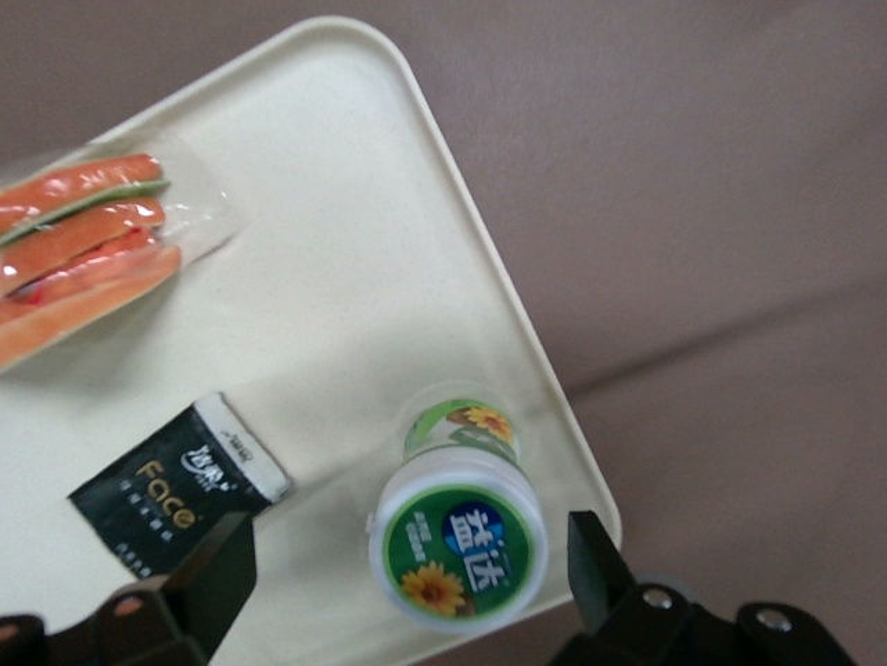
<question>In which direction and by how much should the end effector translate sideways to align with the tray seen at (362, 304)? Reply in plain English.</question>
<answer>Estimate: 0.029 metres to the left.</answer>
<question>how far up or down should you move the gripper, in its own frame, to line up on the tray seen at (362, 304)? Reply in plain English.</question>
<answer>You'd move 0.056 metres up.</answer>
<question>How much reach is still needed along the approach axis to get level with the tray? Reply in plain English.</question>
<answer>That'd be 0.085 metres.</answer>
